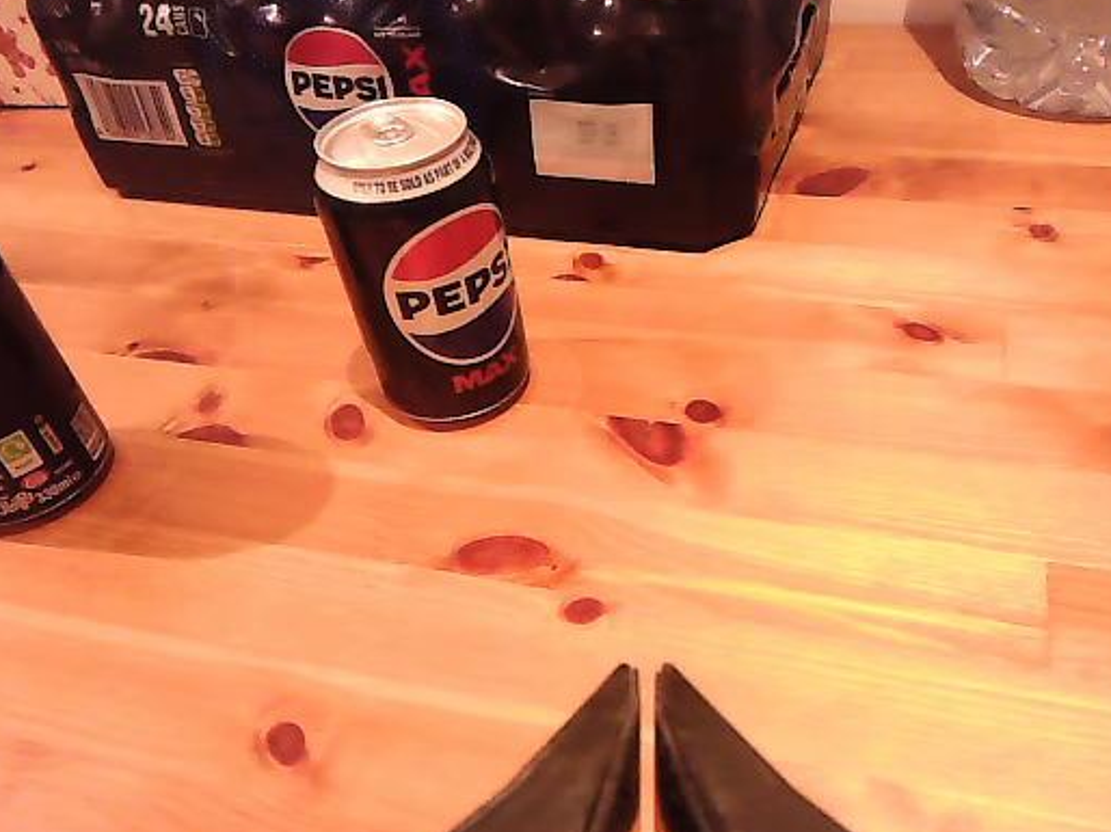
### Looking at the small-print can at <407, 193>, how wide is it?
6.2 cm wide.

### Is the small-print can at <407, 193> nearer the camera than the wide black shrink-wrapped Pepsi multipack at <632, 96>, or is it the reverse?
The small-print can is nearer.

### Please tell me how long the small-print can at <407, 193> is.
I'd say 12.3 cm.

